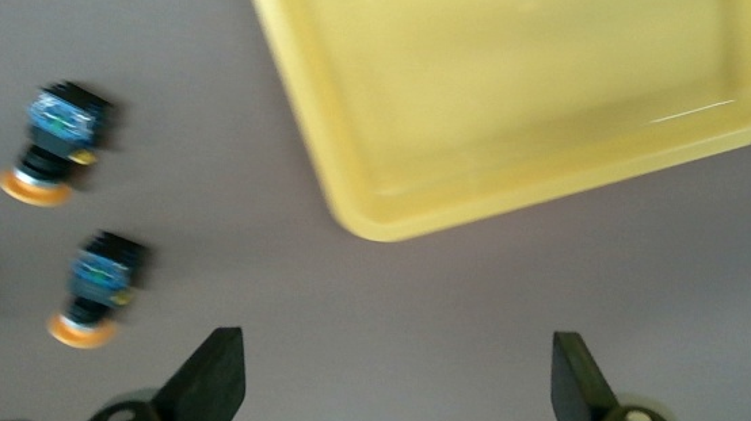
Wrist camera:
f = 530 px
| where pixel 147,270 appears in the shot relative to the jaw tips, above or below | above |
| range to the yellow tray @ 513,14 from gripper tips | 257 millimetres |
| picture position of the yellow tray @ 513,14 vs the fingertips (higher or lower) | higher |
